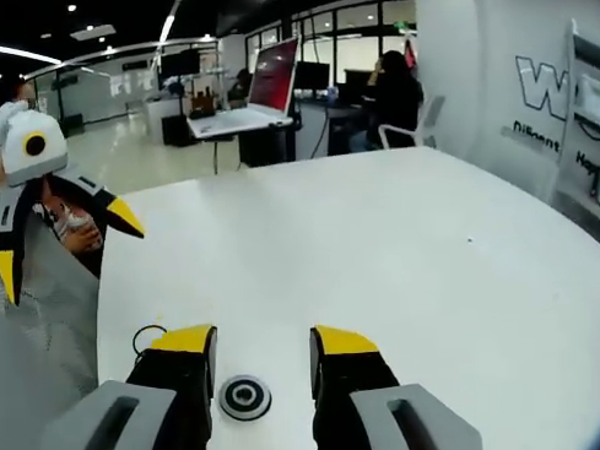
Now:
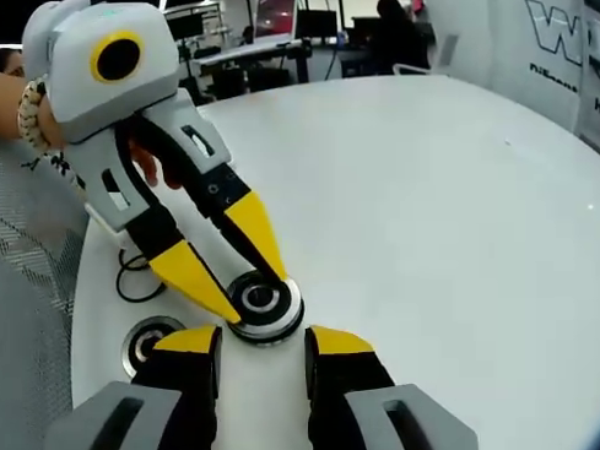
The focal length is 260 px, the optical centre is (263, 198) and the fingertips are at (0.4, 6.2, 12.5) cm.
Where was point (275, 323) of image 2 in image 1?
[254, 410]
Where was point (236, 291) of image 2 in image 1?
[228, 389]
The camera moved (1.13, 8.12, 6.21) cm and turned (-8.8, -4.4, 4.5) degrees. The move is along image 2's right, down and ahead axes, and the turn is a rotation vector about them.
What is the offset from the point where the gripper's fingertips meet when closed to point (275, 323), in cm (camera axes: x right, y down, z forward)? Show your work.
In image 1: (254, 410)
Lens distortion: too large to triangulate
Depth by eye ~ 11.4 cm
Right of the camera ~ 0.6 cm
Down from the camera ~ 6.0 cm
Offset = (right, down, depth) - fingertips = (0.6, 6.0, 11.4) - (0.4, 6.2, 12.5) = (0.2, -0.2, -1.1) cm
If I closed now, would that point be between the fingertips? yes
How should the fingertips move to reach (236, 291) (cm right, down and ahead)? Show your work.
In image 1: (228, 389)
Lens distortion: too large to triangulate
Depth by eye ~ 13.1 cm
Right of the camera ~ -1.5 cm
Down from the camera ~ 4.9 cm
Offset = (right, down, depth) - fingertips = (-1.5, 4.9, 13.1) - (0.4, 6.2, 12.5) = (-1.9, -1.3, 0.6) cm
If I closed now, would that point be between the fingertips? maybe
